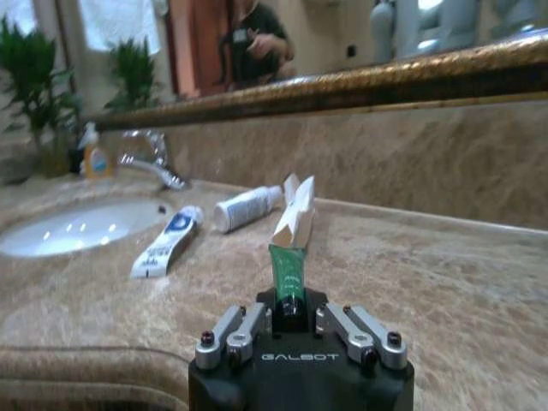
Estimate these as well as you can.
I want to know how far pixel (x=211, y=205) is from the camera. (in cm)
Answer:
Around 61.6 centimeters
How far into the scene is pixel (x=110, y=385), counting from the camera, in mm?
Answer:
Around 239 millimeters
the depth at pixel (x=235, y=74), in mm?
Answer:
Around 1790 millimeters
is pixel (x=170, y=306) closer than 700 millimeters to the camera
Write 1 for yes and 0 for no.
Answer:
1
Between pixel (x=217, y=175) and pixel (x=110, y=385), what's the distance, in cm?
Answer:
Around 55.6 centimeters
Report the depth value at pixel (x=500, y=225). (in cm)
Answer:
Around 37.5 centimeters
